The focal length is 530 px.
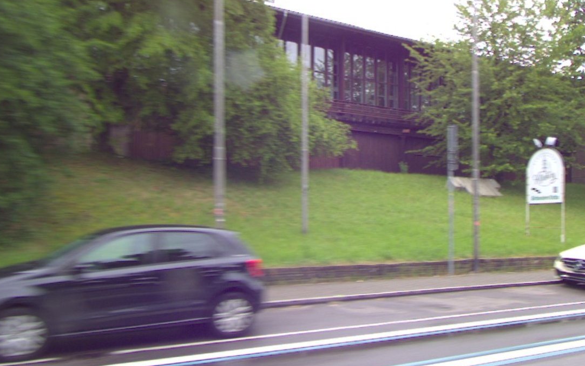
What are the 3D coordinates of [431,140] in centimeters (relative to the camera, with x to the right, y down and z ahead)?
(852, -250, 3208)

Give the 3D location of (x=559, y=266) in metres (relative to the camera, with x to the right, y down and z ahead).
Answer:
(6.25, 1.85, 11.90)

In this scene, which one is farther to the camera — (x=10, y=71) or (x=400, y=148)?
(x=400, y=148)

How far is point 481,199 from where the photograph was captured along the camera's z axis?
2540 centimetres

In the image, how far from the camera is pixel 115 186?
1654 cm

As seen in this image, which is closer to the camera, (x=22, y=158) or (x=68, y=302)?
(x=68, y=302)

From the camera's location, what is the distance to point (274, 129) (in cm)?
2204

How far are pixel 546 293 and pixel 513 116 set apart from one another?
20.1m

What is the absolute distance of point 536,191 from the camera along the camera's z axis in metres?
18.8

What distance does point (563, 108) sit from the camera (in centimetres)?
2772

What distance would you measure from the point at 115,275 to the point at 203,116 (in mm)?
11780

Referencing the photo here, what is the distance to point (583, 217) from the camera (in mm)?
23890

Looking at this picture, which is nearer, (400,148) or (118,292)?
(118,292)

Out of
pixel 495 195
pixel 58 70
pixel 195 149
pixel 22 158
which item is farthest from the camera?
pixel 495 195

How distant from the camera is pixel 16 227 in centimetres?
1241

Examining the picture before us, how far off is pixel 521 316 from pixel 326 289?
12.3 feet

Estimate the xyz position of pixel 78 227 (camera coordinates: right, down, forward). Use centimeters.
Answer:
(-518, 105, 1341)

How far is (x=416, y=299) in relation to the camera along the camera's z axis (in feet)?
31.8

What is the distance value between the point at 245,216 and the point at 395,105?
22.4 metres

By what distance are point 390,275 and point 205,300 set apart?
6.43 meters

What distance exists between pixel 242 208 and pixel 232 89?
14.0 ft

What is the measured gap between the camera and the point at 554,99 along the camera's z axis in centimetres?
2795

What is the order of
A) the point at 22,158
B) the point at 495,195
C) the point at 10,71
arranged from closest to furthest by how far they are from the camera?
the point at 10,71
the point at 22,158
the point at 495,195
